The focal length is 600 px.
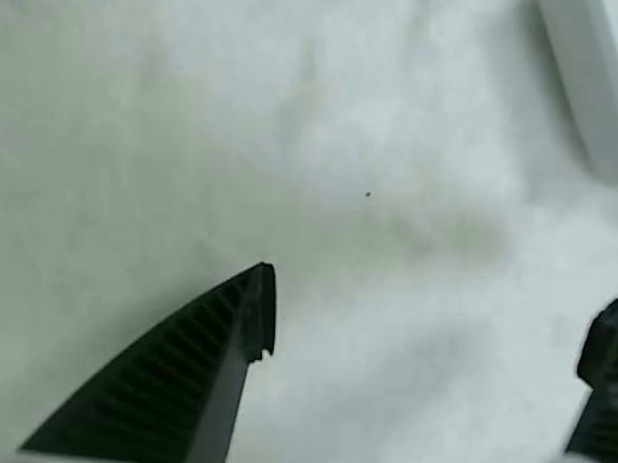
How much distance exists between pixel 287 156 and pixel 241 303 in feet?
0.132

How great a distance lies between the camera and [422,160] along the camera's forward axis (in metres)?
0.142

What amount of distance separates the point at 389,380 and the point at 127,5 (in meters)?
0.106

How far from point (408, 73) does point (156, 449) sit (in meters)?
0.099

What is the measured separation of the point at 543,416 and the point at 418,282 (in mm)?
46

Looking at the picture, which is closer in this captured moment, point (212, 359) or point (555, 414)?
point (212, 359)

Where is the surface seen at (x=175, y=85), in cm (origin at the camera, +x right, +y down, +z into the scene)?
(-3.1, -3.4, 13.6)

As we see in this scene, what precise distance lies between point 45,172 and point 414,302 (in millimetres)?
91

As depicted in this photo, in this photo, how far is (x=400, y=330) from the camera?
144mm

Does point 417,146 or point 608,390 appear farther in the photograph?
point 417,146

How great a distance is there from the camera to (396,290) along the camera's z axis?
0.471 ft

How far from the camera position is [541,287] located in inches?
5.77

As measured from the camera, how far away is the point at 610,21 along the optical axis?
123 millimetres

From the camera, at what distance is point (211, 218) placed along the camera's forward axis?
13.8cm

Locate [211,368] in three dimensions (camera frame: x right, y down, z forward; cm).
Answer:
(-1.6, 2.3, 10.1)

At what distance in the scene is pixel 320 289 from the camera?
14.2cm

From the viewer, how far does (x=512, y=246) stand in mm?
145

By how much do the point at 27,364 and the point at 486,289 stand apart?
0.108 metres

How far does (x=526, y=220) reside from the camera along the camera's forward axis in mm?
145

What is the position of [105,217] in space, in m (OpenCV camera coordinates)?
(-0.046, -0.003, 0.136)
